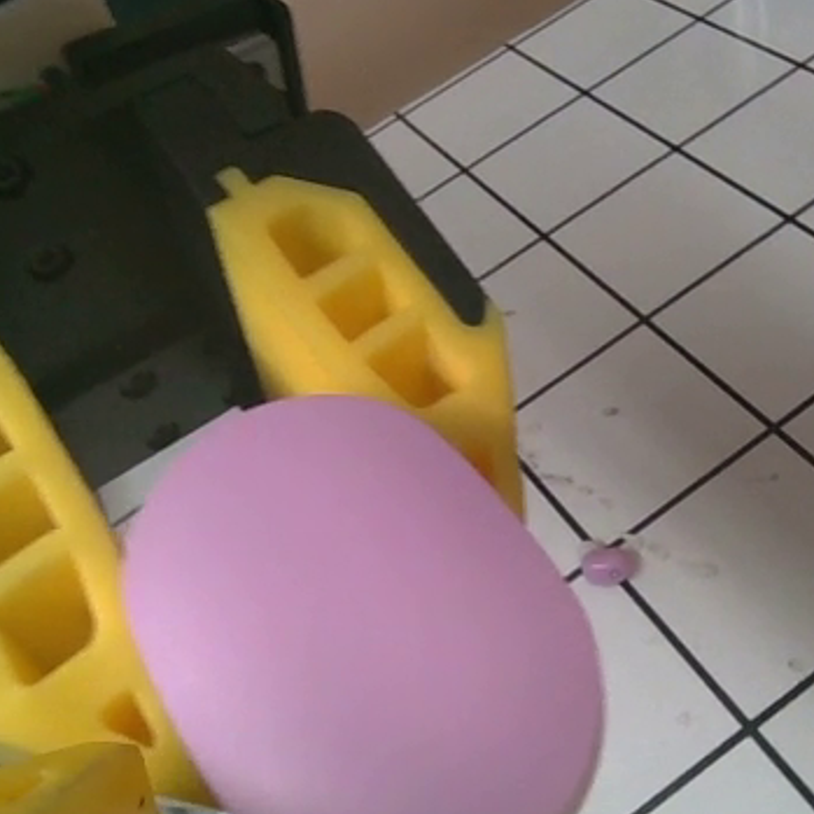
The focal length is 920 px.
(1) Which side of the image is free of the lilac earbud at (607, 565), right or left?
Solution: left
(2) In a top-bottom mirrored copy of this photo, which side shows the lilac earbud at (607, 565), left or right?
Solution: right
